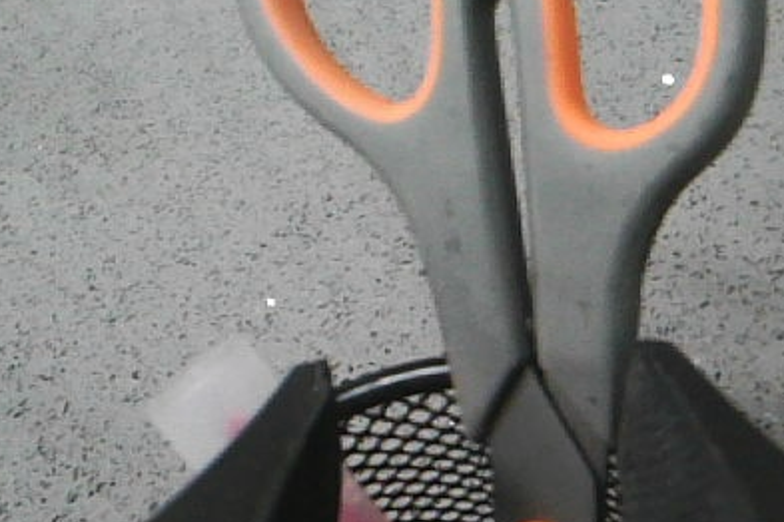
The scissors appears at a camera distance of 12 cm.
